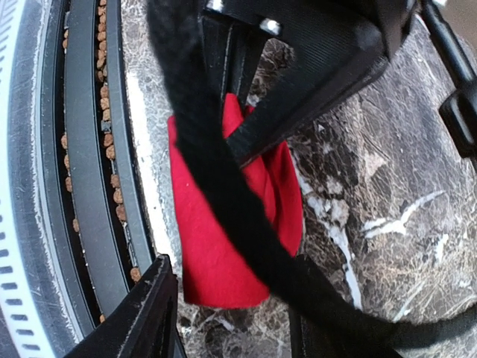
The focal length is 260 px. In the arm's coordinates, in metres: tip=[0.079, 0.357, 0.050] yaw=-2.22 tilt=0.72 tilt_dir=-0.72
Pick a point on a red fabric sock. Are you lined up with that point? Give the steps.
Red fabric sock: at (219, 280)
Going straight down, the gripper lands at: (232, 264)
Offset right in the picture ≈ -0.004 m
Offset up in the picture ≈ -0.006 m
Picture right, in the arm's axes = (cos(yaw), sin(yaw)) = (cos(-2.22), sin(-2.22)) = (-0.605, -0.797)
Picture up, in the arm's axes = (-sin(yaw), cos(yaw)) = (0.797, -0.605)
Move = offset right · picture right + offset up · picture up = -0.004 · (-0.605, -0.797) + (-0.006) · (0.797, -0.605) = (-0.002, 0.007) m
New position = tip + move = (0.079, 0.357) + (-0.002, 0.007) = (0.077, 0.364) m
Length of the move = √((-0.002)² + 0.007²) = 0.007 m
Lined up (within 0.02 m)? 0.007 < 0.02, so yes
